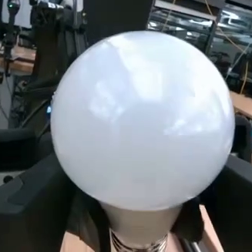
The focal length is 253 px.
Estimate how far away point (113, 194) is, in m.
0.064
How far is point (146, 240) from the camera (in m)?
0.098
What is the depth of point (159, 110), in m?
0.060
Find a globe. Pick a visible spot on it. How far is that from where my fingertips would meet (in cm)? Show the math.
Where the fingertips would meet: at (142, 154), depth ≈ 10.9 cm
Globe: at (142, 121), depth ≈ 6.0 cm
Forward = object depth - fingertip depth = 6.0 - 10.9 = -4.9 cm
Right of the fingertips ≈ -0.5 cm
Down from the fingertips ≈ -1.6 cm
Distance = √(forward² + right² + down²) = √((-4.9)² + (-0.5)² + (-1.6)²) = 5.2 cm
